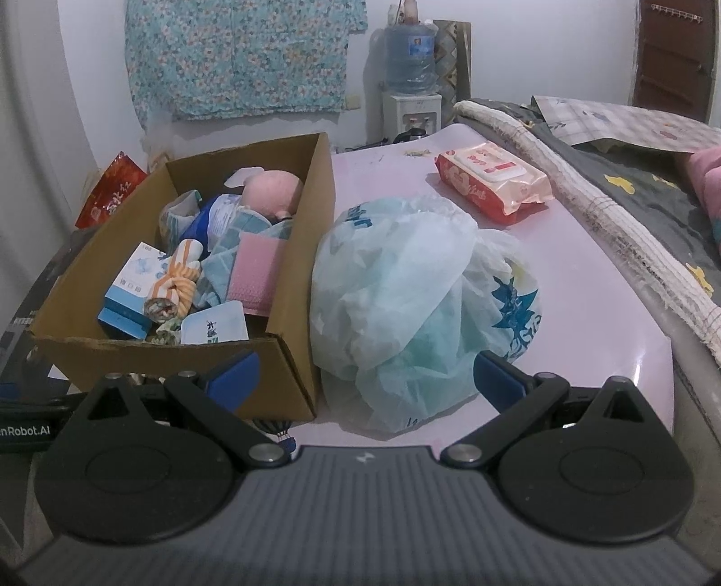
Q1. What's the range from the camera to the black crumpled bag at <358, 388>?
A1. I can't answer that: there isn't a black crumpled bag in the photo.

Q2. Pick the farther one: the spot at <310, 61> or the spot at <316, 328>.
A2. It's the spot at <310, 61>.

